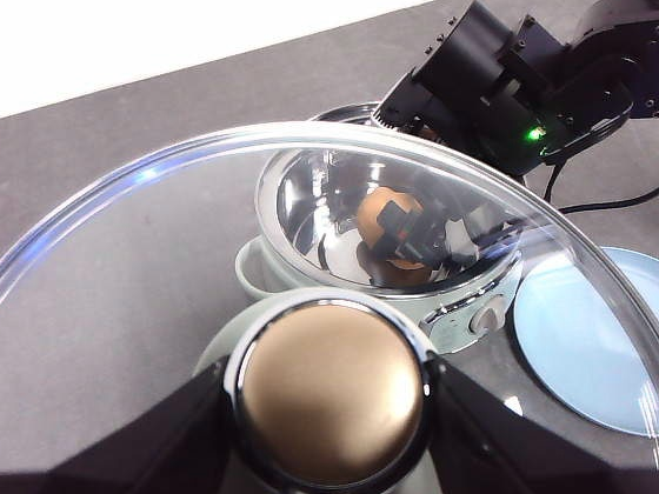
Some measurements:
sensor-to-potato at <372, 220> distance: 38.8 centimetres.
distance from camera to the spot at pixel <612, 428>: 45.6 centimetres.
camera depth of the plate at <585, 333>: 51.5 centimetres.
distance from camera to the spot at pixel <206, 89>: 79.9 centimetres.
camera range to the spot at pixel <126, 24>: 75.9 centimetres.
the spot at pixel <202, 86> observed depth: 80.4 centimetres.
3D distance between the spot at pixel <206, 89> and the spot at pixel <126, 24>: 13.5 centimetres.
